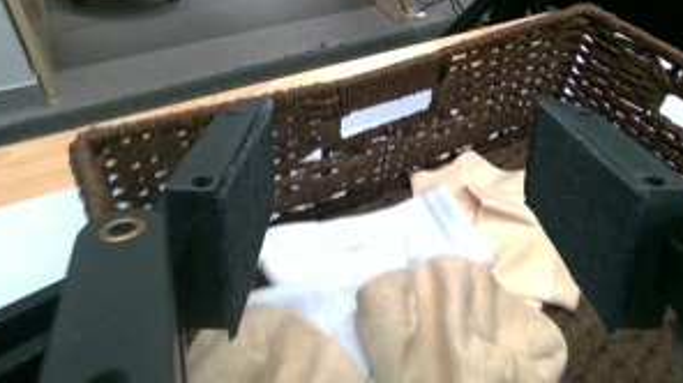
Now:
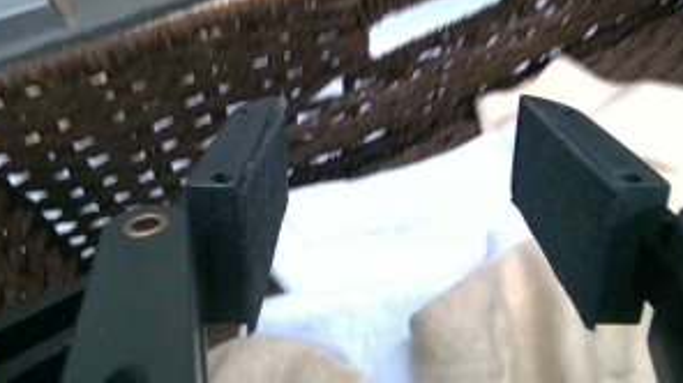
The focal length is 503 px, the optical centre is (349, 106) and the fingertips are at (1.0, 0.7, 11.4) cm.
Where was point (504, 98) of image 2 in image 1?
[430, 174]
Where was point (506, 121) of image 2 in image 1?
[428, 189]
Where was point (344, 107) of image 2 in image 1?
[321, 169]
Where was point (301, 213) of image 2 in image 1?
[285, 239]
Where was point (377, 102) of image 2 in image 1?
[343, 168]
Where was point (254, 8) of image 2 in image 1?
[278, 99]
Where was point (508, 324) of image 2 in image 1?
[417, 301]
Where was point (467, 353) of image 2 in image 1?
[389, 310]
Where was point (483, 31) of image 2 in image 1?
[414, 127]
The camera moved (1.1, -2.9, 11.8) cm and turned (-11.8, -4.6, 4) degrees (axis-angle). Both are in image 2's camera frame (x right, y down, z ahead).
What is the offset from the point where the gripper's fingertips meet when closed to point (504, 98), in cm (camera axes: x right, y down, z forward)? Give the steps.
In image 1: (430, 174)
Lens distortion: small
Corrected for the turn = (430, 174) rotated by (11.8, 4.6, -4) degrees = (473, 63)
Parallax in y = 63 - 98 = -35 px
Pixels from centre = 63 - 106 = -43 px
Depth = (focal length × move down - pixels from centre × move ahead) / parallax = (503 × (-2.9) - (-43) × 11.8) / (-35) = (-1458.7 - (-507.4)) / (-35) = -951.3 / (-35) = 27.2 cm
Right of the camera = (x - centre x) × depth / focal length = (504 - 349) × 27.2 / 503 = 8.4 cm
Down from the camera = (y - centre y) × depth / focal length = (98 - 106) × 27.2 / 503 = -0.4 cm
From the fingertips = (right, down, depth) - fingertips = (8.4, -0.4, 27.2) - (1.0, 0.7, 11.4) = (7.4, -1.1, 15.8) cm
Would the fingertips close on that exact spot? no
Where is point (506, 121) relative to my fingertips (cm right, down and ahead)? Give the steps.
In image 1: (428, 189)
Lens distortion: small
Corrected for the turn = (428, 189) rotated by (11.8, 4.6, -4) degrees = (471, 78)
Parallax in y = 78 - 121 = -43 px
Pixels from centre = 78 - 106 = -28 px
Depth = (focal length × move down - pixels from centre × move ahead) / parallax = (503 × (-2.9) - (-28) × 11.8) / (-43) = (-1458.7 - (-330.4)) / (-43) = -1128.3 / (-43) = 26.2 cm
Right of the camera = (x - centre x) × depth / focal length = (506 - 349) × 26.2 / 503 = 8.2 cm
Down from the camera = (y - centre y) × depth / focal length = (121 - 106) × 26.2 / 503 = 0.8 cm
From the fingertips = (right, down, depth) - fingertips = (8.2, 0.8, 26.2) - (1.0, 0.7, 11.4) = (7.2, 0.1, 14.8) cm
Would the fingertips close on that exact spot? no
